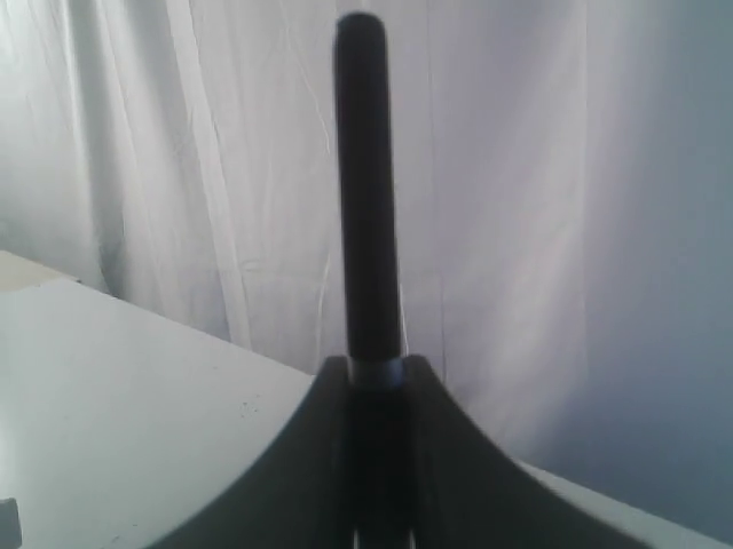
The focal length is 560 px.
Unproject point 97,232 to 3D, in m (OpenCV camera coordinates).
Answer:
(-0.593, -0.039, 1.261)

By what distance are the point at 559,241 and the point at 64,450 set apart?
509 millimetres

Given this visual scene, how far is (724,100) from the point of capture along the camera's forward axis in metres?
0.371

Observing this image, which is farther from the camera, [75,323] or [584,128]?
[75,323]

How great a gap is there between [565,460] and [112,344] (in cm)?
60.5

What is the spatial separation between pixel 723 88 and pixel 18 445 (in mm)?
685

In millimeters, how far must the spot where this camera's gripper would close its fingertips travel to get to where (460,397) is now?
522

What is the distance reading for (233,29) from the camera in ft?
2.399

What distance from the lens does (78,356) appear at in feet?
2.524

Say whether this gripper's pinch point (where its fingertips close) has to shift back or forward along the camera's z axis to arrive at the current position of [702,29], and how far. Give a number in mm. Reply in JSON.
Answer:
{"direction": "forward", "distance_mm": 249}

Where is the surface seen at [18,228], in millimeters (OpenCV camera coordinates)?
(-1034, -66, 1702)

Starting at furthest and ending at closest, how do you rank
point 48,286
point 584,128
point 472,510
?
point 48,286 → point 584,128 → point 472,510

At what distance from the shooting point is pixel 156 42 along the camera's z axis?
0.871m

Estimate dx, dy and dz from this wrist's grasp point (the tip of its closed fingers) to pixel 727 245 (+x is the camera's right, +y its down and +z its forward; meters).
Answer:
(0.248, -0.037, 0.272)

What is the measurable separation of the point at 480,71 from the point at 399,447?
1.493 ft

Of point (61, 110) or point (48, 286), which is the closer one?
point (48, 286)

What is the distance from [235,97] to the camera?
0.767 metres

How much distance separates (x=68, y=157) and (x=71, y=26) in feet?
1.002

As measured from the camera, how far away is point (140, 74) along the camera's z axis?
3.059 feet

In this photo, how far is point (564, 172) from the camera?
0.465 meters

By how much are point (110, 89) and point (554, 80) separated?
850mm

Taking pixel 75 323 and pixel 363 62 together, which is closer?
pixel 363 62

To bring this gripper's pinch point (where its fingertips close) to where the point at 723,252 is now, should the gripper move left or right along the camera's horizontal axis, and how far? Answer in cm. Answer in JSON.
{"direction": "right", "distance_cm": 24.7}

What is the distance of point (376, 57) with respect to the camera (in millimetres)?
91

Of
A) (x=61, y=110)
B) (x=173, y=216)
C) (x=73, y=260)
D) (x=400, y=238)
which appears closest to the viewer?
(x=400, y=238)

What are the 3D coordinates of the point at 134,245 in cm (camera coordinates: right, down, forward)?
(-46.2, -1.0, 113.8)

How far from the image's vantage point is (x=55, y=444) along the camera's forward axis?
57.0cm
